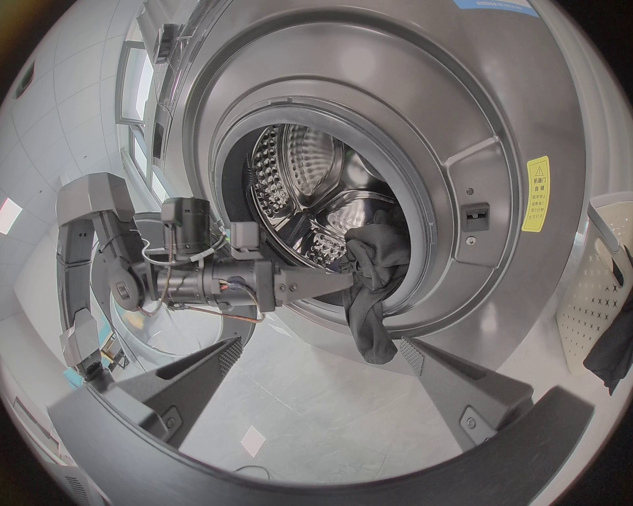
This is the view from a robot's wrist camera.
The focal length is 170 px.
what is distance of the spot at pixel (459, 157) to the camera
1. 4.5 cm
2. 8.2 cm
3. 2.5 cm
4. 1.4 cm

2

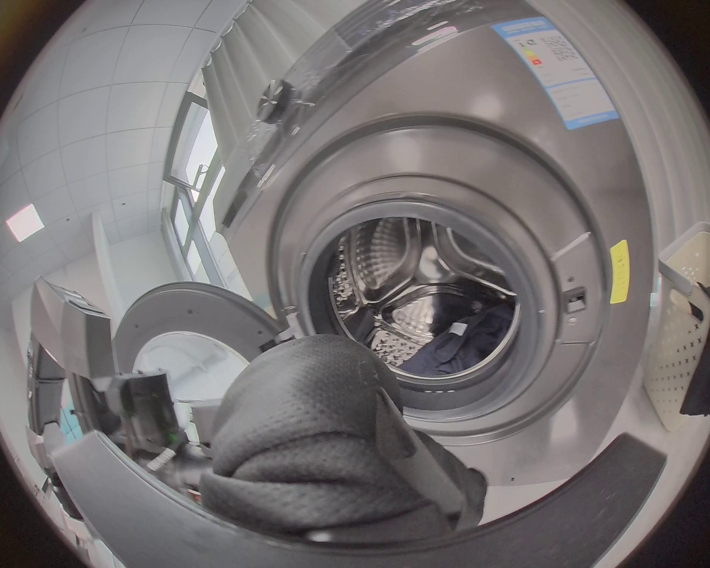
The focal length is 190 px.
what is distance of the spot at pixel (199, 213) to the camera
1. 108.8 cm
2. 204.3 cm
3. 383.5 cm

2

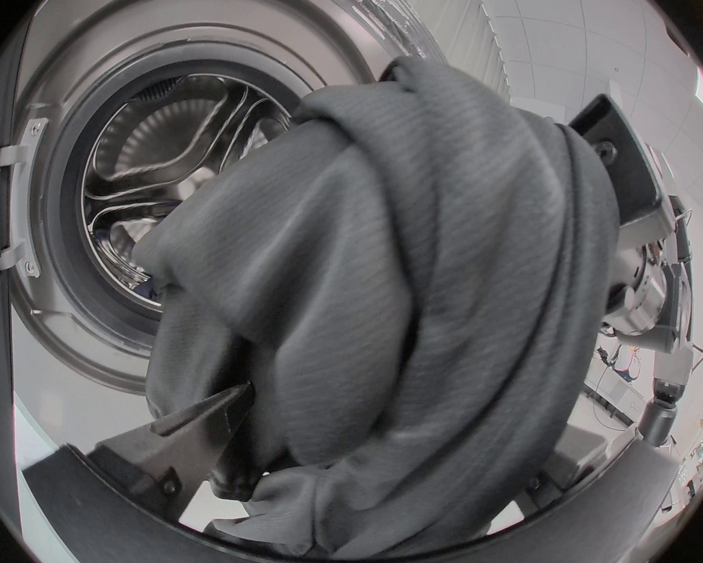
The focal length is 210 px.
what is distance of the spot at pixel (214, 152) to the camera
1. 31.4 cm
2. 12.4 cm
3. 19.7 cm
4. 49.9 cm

1

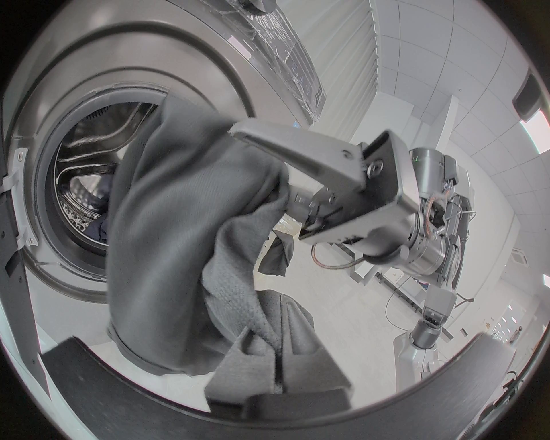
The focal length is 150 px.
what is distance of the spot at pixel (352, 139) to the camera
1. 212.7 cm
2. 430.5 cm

1

